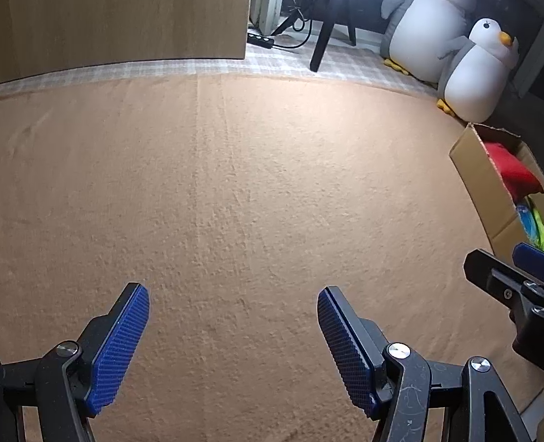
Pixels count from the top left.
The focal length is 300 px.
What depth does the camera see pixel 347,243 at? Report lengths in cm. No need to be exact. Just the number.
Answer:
29
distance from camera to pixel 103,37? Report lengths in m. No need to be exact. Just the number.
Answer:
0.34
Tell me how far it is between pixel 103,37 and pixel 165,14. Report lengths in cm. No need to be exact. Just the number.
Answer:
10
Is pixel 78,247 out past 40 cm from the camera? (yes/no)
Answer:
No.
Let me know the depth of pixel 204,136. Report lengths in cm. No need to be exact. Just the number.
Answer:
33
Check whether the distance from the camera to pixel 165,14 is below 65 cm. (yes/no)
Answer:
Yes.
